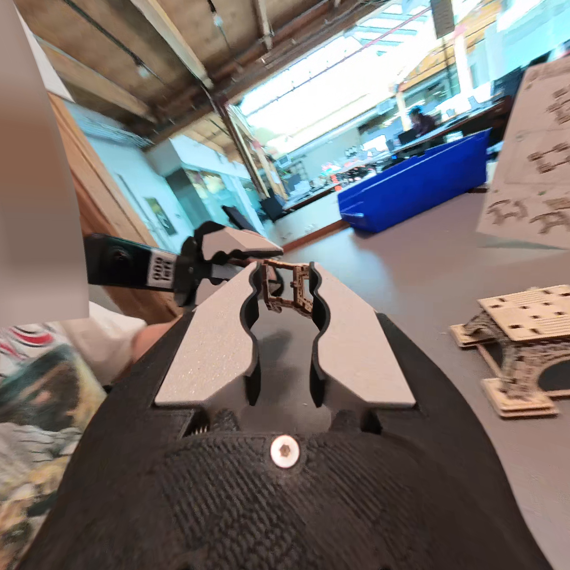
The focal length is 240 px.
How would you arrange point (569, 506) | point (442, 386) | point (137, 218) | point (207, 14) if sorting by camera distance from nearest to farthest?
point (442, 386)
point (569, 506)
point (137, 218)
point (207, 14)

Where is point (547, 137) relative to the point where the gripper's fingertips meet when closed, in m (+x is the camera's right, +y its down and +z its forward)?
(0.256, -0.129, 0.080)

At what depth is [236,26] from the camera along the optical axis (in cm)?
368.8

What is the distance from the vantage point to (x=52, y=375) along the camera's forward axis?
27.2cm

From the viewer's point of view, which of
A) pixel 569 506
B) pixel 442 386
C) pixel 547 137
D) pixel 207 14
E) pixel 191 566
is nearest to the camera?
pixel 191 566

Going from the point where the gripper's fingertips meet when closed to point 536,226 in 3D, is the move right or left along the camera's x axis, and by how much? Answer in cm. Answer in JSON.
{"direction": "right", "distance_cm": 26.4}

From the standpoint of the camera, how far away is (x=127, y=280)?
22.4 centimetres

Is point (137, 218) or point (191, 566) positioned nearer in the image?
point (191, 566)

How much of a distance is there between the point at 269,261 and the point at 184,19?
482.5 centimetres

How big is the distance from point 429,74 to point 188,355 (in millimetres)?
7130

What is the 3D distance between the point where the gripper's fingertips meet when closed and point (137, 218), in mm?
948

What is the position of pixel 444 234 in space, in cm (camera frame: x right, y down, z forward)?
(25.9, -8.1, 38.8)

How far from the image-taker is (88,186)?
731mm

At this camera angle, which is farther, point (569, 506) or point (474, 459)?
point (569, 506)

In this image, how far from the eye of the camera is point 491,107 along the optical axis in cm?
252.7

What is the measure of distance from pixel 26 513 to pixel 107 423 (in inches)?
10.71

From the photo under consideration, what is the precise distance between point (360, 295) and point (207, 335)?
28.4cm

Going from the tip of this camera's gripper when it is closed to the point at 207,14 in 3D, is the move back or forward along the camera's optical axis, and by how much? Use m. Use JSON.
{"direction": "forward", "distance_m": 3.114}

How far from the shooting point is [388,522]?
0.134ft

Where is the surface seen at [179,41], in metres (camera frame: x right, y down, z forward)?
(-1.367, -3.169, 3.107)

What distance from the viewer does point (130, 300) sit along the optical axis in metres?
0.84

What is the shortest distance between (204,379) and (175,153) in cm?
597.0

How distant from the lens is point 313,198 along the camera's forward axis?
2.82m

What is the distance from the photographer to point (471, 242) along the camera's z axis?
327mm

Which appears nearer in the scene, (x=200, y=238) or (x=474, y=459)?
(x=474, y=459)

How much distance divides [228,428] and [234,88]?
588.5 cm

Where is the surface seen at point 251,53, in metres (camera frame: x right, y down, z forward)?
(-0.588, -4.112, 4.249)
